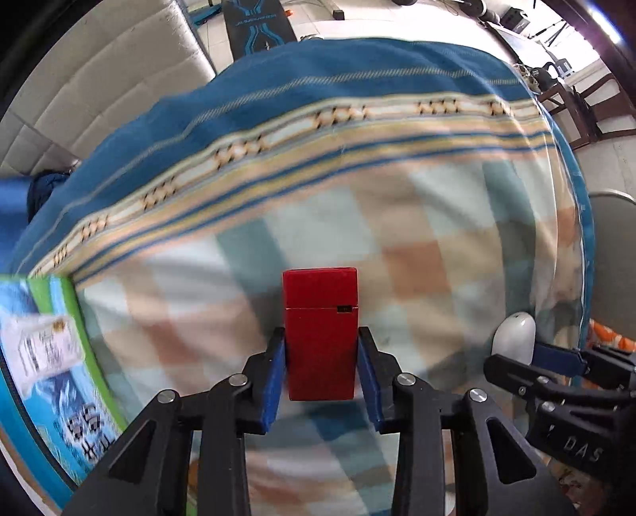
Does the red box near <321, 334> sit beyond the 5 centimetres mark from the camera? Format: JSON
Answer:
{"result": true}
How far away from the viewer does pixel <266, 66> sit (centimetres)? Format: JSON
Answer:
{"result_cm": 9.2}
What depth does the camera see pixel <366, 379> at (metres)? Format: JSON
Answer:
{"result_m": 0.082}
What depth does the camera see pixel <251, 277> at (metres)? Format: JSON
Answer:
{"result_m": 0.108}
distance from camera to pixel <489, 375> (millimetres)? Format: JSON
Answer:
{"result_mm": 109}
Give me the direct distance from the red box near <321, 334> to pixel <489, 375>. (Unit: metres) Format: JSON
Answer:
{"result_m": 0.106}
